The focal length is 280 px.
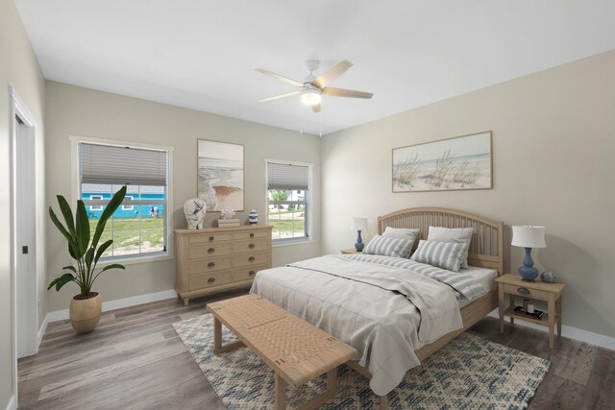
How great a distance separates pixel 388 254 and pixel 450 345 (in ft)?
4.10

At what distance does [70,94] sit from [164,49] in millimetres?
1636

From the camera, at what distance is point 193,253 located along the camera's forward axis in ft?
12.1

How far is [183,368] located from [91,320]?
51.4 inches

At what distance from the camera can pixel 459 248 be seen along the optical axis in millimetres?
3203

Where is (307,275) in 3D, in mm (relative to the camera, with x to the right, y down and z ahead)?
(5, 708, 2834)

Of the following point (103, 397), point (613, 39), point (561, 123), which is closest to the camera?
point (103, 397)

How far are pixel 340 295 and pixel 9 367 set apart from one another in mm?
2257

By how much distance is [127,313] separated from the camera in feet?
11.2

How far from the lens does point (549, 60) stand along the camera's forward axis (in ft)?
9.08

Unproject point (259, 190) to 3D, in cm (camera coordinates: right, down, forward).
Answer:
(-82, -25, 485)

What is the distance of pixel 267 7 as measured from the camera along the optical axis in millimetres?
2029

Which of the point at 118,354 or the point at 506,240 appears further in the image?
the point at 506,240

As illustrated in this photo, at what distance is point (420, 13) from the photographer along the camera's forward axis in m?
2.09

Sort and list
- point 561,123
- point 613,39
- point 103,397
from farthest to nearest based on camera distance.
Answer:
point 561,123, point 613,39, point 103,397

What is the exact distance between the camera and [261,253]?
14.2 feet

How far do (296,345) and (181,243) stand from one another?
2.49m

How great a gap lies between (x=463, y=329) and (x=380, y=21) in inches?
107

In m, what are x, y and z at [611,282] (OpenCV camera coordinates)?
(2.83, 0.72, 2.61)

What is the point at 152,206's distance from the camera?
3895 mm

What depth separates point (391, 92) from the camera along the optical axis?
3.54m

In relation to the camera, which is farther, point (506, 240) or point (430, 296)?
point (506, 240)
